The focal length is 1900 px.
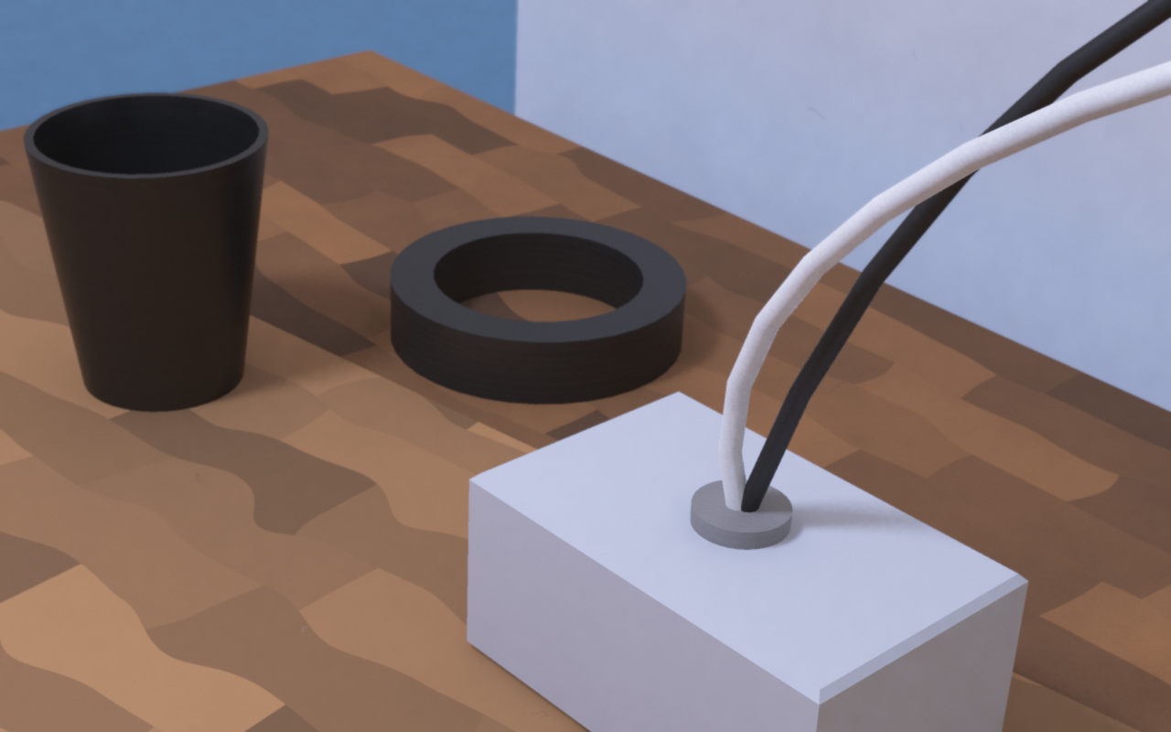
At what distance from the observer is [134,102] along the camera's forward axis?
0.644m

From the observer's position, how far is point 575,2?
39.82 inches

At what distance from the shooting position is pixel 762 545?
47.0 cm

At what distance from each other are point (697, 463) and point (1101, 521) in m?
0.163

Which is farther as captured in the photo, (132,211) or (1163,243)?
(1163,243)

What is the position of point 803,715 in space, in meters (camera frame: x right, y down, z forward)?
(0.049, 0.078, 0.424)

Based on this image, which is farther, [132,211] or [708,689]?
[132,211]

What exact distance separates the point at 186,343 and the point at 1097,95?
347 mm

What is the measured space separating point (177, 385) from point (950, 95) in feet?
1.260

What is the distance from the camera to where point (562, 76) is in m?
1.037

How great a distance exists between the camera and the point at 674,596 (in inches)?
17.74

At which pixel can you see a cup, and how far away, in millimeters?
[153, 240], 593 millimeters

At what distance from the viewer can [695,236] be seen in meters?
0.783

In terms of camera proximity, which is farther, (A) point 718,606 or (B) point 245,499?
(B) point 245,499

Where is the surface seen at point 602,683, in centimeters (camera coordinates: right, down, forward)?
(0.4, 8.0, 47.9)

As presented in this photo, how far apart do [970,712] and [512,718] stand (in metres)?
0.117

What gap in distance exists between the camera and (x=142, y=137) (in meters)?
0.649

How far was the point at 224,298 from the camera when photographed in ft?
2.035
